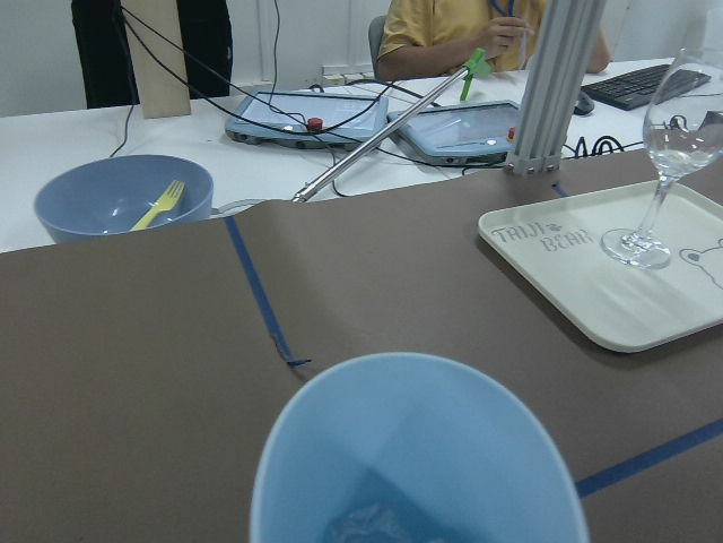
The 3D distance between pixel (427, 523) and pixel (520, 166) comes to 54 centimetres.
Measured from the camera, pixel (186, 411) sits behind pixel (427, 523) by 15 centimetres.
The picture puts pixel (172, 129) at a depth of 100 centimetres.
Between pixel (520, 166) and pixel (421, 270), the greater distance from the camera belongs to pixel (520, 166).
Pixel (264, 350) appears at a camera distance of 42 centimetres.
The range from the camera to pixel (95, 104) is 136 centimetres.
